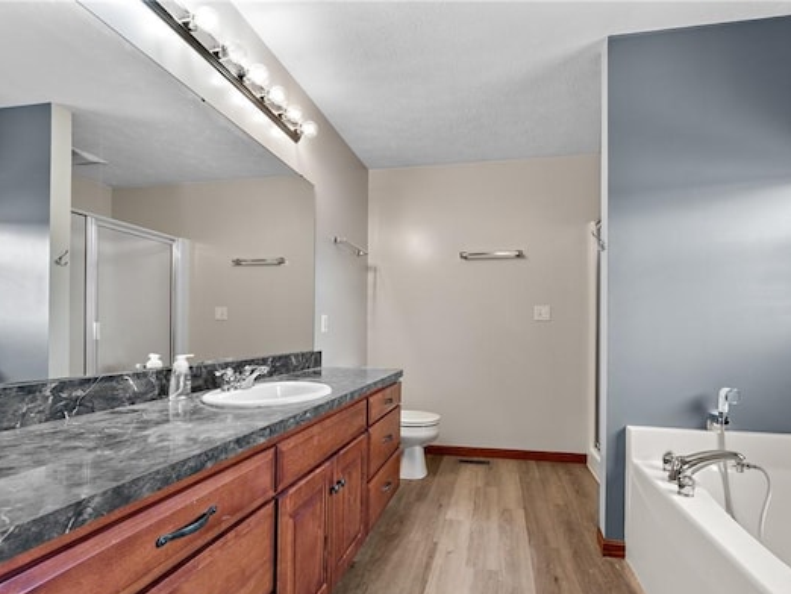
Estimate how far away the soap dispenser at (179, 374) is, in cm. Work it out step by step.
Endpoints: (182, 354), (178, 399)
Actual span ~ 15.7 cm
Apparent span = sqrt((182 - 178)**2 + (399 - 354)**2) = 45 px
Focal length ~ 400 px
Depth = focal length * actual span / apparent span = 400 * 15.7 / 45 = 139.6 cm
